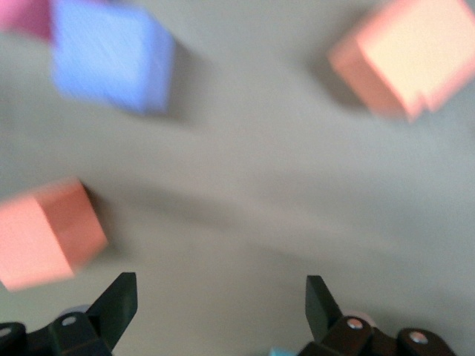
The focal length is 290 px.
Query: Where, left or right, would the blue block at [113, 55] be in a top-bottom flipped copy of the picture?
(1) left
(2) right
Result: 1
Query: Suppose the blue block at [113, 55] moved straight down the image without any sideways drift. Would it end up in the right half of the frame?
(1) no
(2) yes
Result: 1
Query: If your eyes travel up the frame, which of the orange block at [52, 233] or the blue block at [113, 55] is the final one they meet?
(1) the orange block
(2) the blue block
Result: 2
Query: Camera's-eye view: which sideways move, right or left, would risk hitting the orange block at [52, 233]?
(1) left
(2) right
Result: 1
